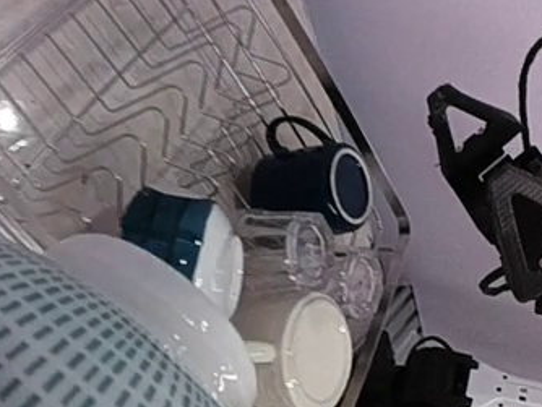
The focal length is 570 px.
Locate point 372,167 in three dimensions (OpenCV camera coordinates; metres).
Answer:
(0.103, -0.036, 0.577)

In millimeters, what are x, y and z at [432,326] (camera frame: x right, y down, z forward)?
(245, 186, 834)

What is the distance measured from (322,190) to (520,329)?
0.451 meters

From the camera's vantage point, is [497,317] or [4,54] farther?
[497,317]

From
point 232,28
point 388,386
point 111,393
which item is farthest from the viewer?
point 388,386

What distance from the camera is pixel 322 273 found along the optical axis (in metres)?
0.467

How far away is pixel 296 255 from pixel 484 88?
40.3 centimetres

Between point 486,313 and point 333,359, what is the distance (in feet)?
1.338

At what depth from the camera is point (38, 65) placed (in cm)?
40.1

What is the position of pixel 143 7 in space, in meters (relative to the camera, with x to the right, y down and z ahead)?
(-0.116, -0.180, 0.495)

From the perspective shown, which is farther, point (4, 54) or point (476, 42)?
point (476, 42)

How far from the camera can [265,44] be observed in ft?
2.090

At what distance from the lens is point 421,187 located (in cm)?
78.1

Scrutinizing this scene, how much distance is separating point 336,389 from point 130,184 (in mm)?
242

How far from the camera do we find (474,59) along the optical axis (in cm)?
68.9

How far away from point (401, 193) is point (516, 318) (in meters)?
0.246

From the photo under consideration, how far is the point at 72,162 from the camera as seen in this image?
16.43 inches

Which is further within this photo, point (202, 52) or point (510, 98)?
point (510, 98)

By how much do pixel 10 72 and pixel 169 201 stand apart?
0.158 m

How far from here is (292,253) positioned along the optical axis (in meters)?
0.442

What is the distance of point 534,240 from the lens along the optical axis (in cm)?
29.9

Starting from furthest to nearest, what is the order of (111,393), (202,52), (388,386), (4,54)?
1. (388,386)
2. (202,52)
3. (4,54)
4. (111,393)

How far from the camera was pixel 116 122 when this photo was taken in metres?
0.456
